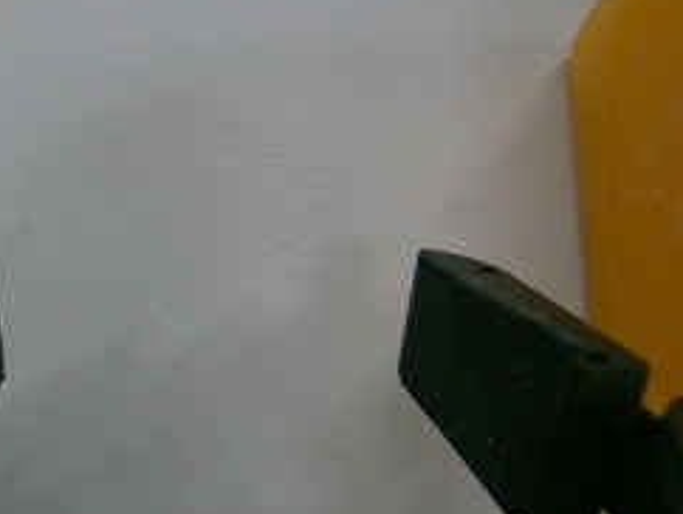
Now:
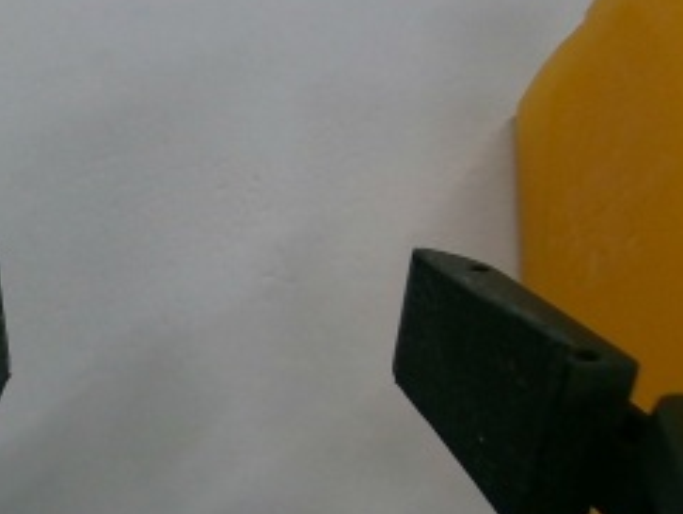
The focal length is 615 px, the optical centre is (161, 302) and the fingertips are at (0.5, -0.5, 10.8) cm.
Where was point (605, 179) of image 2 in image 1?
out of view
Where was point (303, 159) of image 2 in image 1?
[323, 119]
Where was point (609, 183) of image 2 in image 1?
out of view
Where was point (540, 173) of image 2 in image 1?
[601, 118]
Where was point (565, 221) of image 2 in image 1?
[639, 167]
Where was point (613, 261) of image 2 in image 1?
out of view
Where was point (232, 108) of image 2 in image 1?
[243, 68]
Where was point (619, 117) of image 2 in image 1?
out of view
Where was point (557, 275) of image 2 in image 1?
[629, 232]
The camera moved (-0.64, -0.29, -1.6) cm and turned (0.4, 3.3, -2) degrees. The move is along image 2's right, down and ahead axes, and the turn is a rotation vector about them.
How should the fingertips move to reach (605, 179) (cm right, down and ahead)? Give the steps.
Match in image 1: out of view, so can't triangulate
Depth by eye ≈ 12.2 cm
Right of the camera = (x − centre x) × depth ÷ focal length = (605 − 161) × 12.2 ÷ 615 = 8.8 cm
Down from the camera = (y − centre y) × depth ÷ focal length = (179 − 302) × 12.2 ÷ 615 = -2.4 cm
From the fingertips = (right, down, depth) − fingertips = (8.8, -2.4, 12.2) − (0.5, -0.5, 10.8) = (8.3, -1.9, 1.4) cm
Would closing now pinch that exact spot? no
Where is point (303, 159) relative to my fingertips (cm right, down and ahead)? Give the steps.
Match in image 1: (323, 119)
Lens distortion: small
Without the rotation = (323, 119) rotated by (-0.4, -3.3, 2) degrees = (291, 131)
Disparity in y = 131 − 159 = -28 px
Pixels from centre = 131 − 302 = -171 px
Depth = (focal length × move down − pixels from centre × move ahead) ÷ disparity = (615 × (-0.29) − (-171) × (-1.6)) ÷ (-28) = (-178.35 − 273.6) ÷ (-28) = -451.95 ÷ (-28) = 16.1 cm
Right of the camera = (x − centre x) × depth ÷ focal length = (303 − 161) × 16.1 ÷ 615 = 3.7 cm
Down from the camera = (y − centre y) × depth ÷ focal length = (159 − 302) × 16.1 ÷ 615 = -3.7 cm
From the fingertips = (right, down, depth) − fingertips = (3.7, -3.7, 16.1) − (0.5, -0.5, 10.8) = (3.2, -3.2, 5.3) cm
Would closing now pinch that exact spot? no
